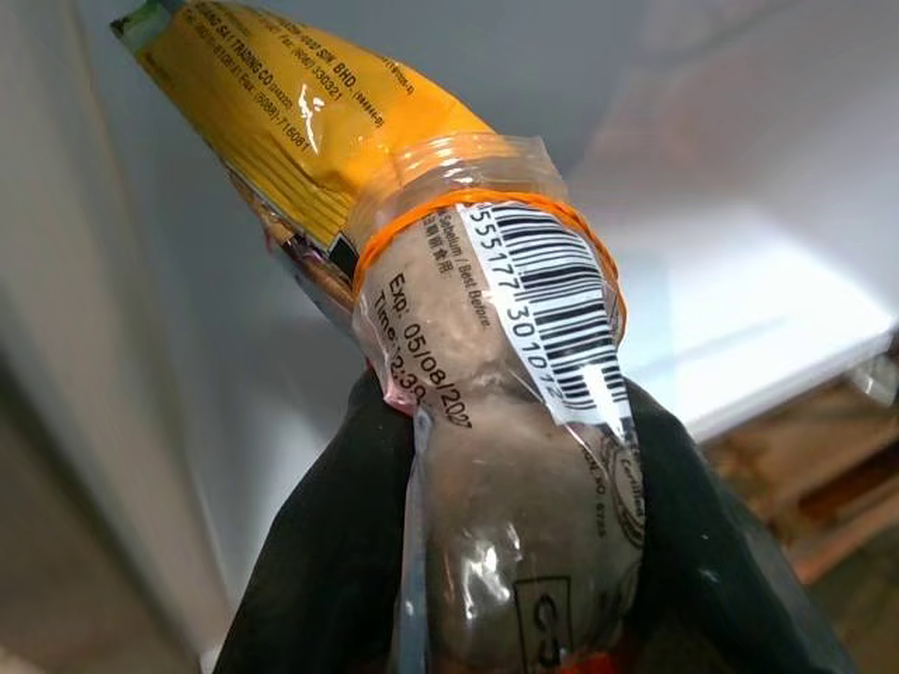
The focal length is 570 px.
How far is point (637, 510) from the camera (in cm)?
6.0
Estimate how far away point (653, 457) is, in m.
0.06
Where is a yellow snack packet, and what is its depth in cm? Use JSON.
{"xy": [304, 111], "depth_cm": 8.5}
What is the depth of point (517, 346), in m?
0.06
